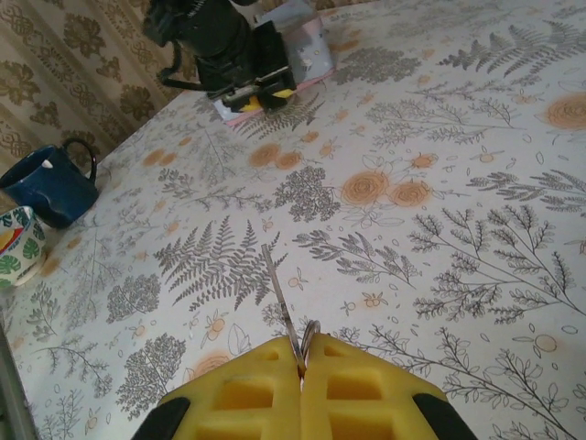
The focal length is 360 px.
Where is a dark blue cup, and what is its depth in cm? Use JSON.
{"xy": [46, 182], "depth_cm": 45.3}
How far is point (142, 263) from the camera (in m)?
0.369
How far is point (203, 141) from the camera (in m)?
0.504
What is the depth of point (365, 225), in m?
0.283
